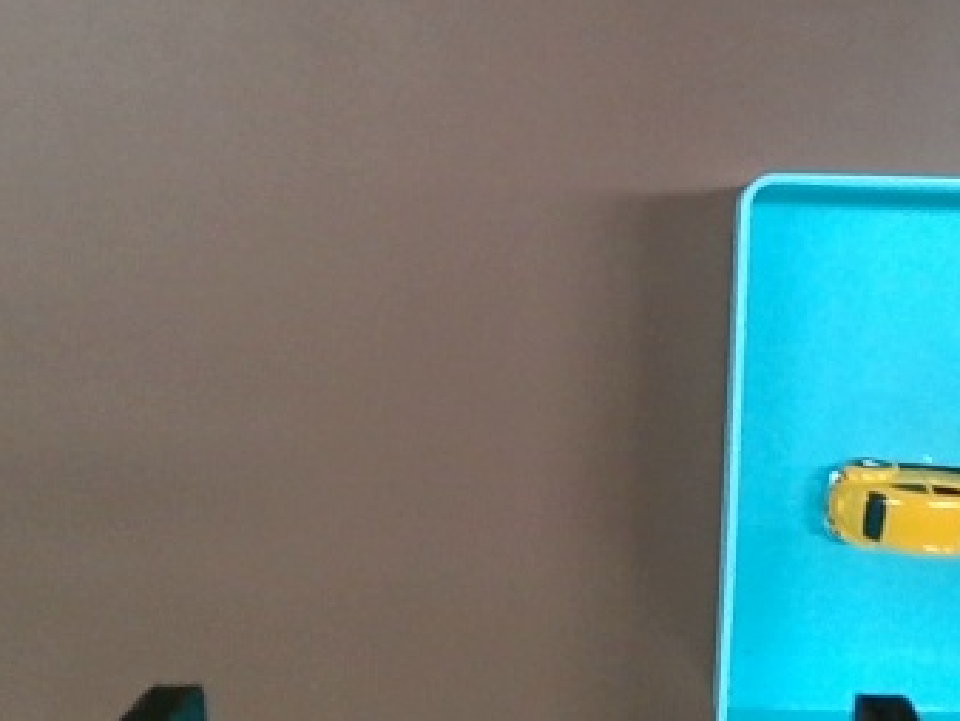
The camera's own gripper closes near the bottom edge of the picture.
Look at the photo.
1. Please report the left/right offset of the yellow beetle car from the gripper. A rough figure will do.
6 in right.
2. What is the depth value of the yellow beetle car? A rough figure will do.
Approx. 22 in.
